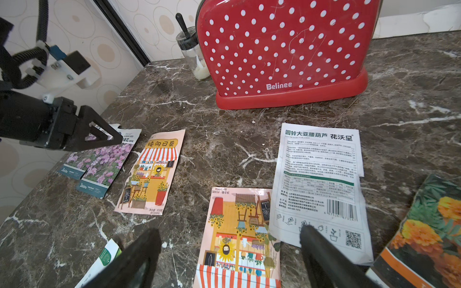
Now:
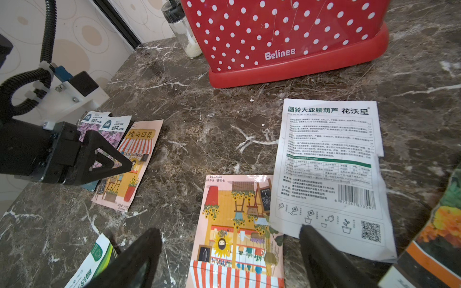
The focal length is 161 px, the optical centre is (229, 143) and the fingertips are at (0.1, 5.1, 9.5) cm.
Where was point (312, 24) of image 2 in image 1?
[306, 65]
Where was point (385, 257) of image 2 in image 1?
[364, 261]
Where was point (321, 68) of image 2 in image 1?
[314, 99]
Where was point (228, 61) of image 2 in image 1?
[235, 88]
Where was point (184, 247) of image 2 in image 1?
[190, 253]
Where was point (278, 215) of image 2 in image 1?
[276, 224]
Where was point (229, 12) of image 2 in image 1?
[238, 51]
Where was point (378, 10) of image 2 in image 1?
[357, 59]
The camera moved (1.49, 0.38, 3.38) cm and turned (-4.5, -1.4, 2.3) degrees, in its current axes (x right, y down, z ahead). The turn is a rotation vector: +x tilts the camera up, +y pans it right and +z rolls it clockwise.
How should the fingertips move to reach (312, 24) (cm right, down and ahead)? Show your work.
Match in image 1: (306, 65)
Lens distortion: small
Corrected for the turn = (306, 65) rotated by (4.5, 1.4, -2.3) degrees = (311, 44)
Shift in y = 44 - 24 = 20 px
Pixels from centre = 44 - 143 = -99 px
Depth = (focal length * move down - pixels from centre * move ahead) / shift = (161 * 0.38 - (-99) * 3.38) / 20 = (61.18 - (-334.62)) / 20 = 395.8 / 20 = 19.8 cm
Right of the camera ≈ 10.2 cm
Down from the camera ≈ -13.7 cm
From the fingertips = (right, down, depth) - fingertips = (10.2, -13.7, 19.8) - (0.1, 5.1, 9.5) = (10.1, -18.8, 10.3) cm
If I closed now, would that point be between the fingertips? no
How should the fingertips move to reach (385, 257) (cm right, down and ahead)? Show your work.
Match in image 1: (364, 261)
Lens distortion: small
Corrected for the turn = (364, 261) rotated by (4.5, 1.4, -2.3) degrees = (368, 239)
Shift in y = 239 - 257 = -18 px
Pixels from centre = 239 - 143 = 96 px
Depth = (focal length * move down - pixels from centre * move ahead) / shift = (161 * 0.38 - 96 * 3.38) / (-18) = (61.18 - 324.48) / (-18) = -263.3 / (-18) = 14.6 cm
Right of the camera ≈ 14.2 cm
Down from the camera ≈ 9.7 cm
From the fingertips = (right, down, depth) - fingertips = (14.2, 9.7, 14.6) - (0.1, 5.1, 9.5) = (14.1, 4.6, 5.1) cm
If I closed now, would that point be between the fingertips? no
